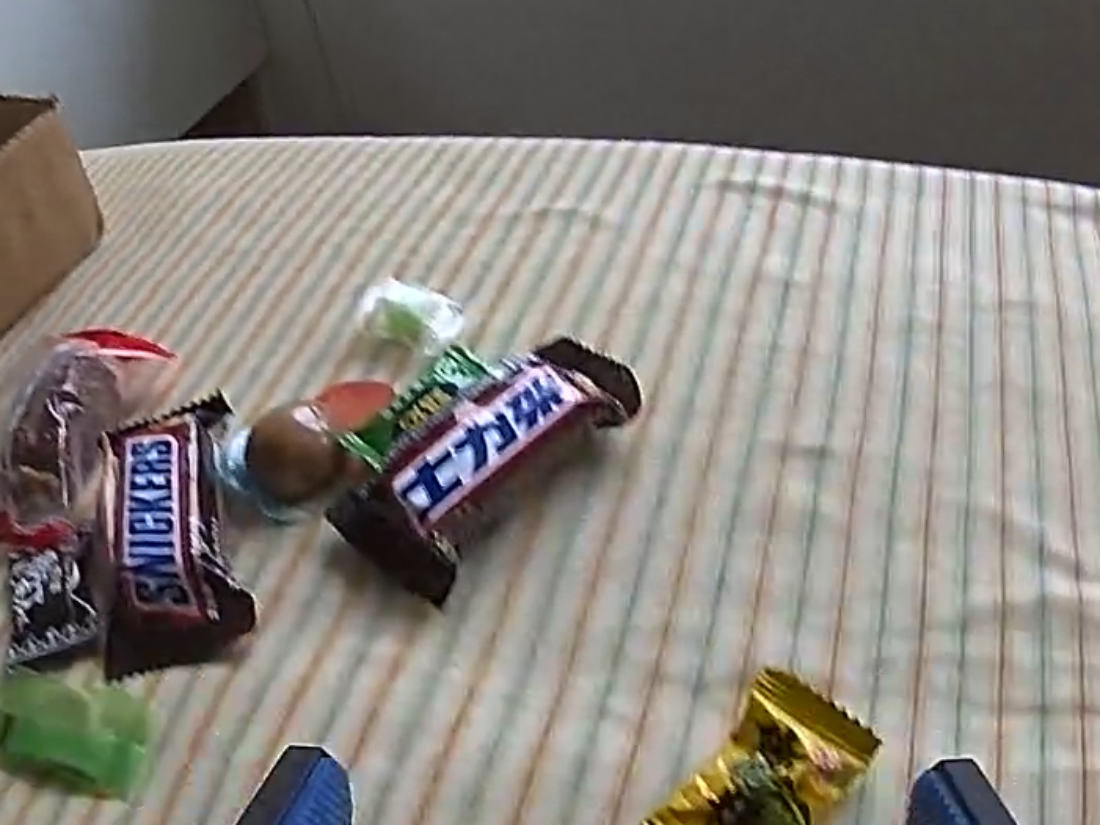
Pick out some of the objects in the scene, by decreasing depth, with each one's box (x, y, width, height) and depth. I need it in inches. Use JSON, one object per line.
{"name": "round brown candy", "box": [245, 402, 99, 103], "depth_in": 9.4}
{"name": "brown chocolate bar", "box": [330, 339, 312, 266], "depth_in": 8.6}
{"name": "black candy packet", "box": [6, 536, 96, 132], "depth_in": 8.5}
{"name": "brown chocolate bar", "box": [104, 394, 152, 285], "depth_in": 8.3}

